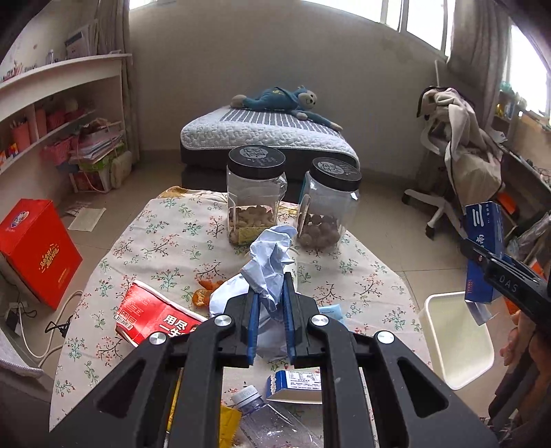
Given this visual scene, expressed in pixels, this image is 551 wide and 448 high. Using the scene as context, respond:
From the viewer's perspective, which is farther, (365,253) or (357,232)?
(357,232)

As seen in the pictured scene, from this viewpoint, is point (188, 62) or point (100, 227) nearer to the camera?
point (100, 227)

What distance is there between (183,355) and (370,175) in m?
1.462

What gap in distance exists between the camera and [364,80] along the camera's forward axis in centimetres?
89.5

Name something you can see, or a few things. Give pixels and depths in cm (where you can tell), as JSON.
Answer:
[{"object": "white bin", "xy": [457, 341]}, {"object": "clear bottle", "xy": [272, 424]}, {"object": "yellow wrapper", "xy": [229, 424]}, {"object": "small blue-and-white box", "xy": [295, 383], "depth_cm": 19.4}, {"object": "crumpled pale blue paper", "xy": [270, 262], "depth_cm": 12.0}, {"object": "red paper carton", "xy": [155, 317], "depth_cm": 23.0}]

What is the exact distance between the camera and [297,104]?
0.793m

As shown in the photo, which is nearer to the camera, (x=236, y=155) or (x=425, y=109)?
(x=236, y=155)

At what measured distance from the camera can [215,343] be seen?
2.48 inches

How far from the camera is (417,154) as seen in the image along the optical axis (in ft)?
3.839

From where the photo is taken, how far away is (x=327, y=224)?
14.86 inches

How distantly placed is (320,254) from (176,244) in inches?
10.94

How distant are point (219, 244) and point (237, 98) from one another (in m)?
0.692

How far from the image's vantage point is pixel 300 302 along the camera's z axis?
92 mm

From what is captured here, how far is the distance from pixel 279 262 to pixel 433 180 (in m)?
1.590

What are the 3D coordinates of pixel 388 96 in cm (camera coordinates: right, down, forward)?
(69.7, -78.2, 93.9)

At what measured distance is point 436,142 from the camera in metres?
0.854

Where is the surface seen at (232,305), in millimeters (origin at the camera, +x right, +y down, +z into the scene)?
(-18, 35, 92)

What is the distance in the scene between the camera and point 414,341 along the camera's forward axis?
10.54 inches
